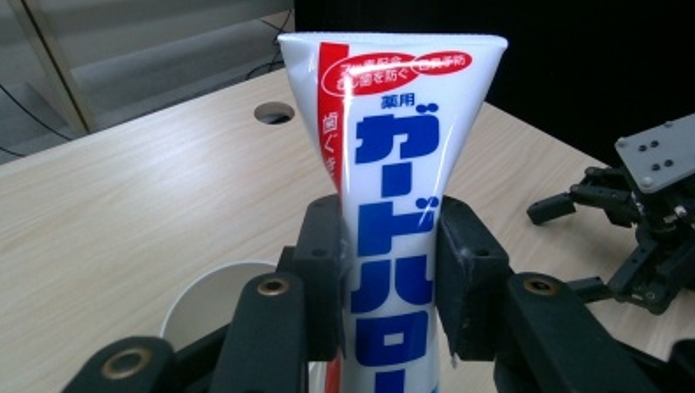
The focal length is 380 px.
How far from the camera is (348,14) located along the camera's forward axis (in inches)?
52.09

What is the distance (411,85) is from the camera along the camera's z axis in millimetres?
87

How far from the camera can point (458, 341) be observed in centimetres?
8.1

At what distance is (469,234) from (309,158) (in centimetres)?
34.3

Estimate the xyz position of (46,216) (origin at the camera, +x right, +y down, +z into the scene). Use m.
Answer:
(-0.261, 0.018, 0.329)

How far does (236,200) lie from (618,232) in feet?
1.253

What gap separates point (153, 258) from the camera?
0.310 meters

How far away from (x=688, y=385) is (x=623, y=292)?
26.9 cm

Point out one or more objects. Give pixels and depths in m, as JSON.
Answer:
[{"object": "white toothpaste tube", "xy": [390, 165], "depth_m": 0.089}]

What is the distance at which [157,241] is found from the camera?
12.69 inches

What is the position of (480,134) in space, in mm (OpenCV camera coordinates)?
(166, -78, 476)

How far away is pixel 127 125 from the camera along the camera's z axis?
0.427 meters

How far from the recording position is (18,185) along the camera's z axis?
1.152 ft

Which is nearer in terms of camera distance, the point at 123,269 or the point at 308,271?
the point at 308,271

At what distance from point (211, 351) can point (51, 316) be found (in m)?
0.279

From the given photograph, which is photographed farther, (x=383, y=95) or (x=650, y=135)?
(x=650, y=135)

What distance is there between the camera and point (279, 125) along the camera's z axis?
45.3 cm
